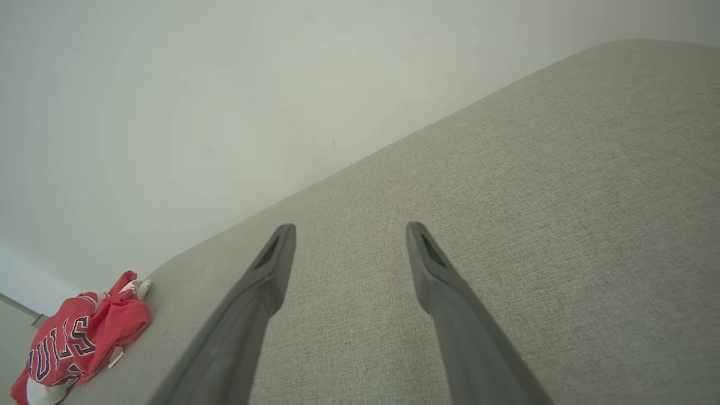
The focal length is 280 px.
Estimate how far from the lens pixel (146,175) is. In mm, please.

approximately 693 mm

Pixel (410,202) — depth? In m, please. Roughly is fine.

approximately 0.30 m

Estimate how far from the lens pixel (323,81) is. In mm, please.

approximately 563 mm

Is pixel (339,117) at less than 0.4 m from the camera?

no

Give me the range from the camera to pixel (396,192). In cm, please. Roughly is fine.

approximately 32 cm

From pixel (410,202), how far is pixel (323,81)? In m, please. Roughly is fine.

approximately 0.40 m

